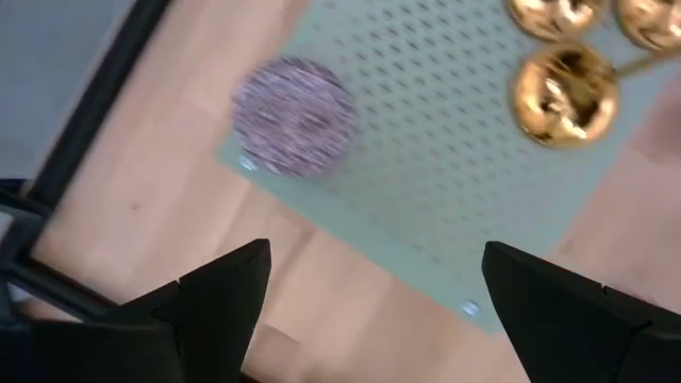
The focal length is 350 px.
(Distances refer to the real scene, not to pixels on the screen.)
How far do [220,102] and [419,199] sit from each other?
0.780 feet

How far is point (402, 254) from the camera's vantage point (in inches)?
9.08

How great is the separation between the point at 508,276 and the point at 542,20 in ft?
0.662

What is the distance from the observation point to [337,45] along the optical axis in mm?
223

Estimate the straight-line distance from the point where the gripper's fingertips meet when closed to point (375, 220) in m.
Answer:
0.118

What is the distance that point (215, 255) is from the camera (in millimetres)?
359

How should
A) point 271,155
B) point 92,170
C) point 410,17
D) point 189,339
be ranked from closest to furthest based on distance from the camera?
point 189,339
point 271,155
point 410,17
point 92,170

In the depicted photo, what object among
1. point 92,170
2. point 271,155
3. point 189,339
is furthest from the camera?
point 92,170

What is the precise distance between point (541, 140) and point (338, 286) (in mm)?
235

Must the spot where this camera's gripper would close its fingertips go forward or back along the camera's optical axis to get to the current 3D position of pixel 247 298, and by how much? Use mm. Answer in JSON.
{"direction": "back", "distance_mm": 21}

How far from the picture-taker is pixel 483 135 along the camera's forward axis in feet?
0.751

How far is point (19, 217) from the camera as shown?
1.057 feet

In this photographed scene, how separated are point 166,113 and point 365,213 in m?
0.251

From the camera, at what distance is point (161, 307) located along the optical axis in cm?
6.2

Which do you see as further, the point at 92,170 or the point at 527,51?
the point at 92,170

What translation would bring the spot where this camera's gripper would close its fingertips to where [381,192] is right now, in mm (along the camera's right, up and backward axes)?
(15, 21, -117)

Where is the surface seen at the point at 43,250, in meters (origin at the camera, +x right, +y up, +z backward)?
(-0.308, -0.057, -0.349)

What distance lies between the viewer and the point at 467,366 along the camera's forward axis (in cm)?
37.2

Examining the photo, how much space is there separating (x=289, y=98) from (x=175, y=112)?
0.224m

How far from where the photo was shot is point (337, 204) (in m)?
0.226

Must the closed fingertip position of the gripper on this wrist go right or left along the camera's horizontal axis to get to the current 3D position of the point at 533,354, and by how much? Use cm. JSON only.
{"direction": "right", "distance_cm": 3.5}

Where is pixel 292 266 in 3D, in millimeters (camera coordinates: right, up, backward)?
(-54, -75, -362)

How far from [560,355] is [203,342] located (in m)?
0.074

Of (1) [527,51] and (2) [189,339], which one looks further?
(1) [527,51]

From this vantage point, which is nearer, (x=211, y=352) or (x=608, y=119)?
(x=211, y=352)

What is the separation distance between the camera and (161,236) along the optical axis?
0.355 metres

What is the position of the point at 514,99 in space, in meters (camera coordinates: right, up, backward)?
(0.113, 0.063, -0.226)
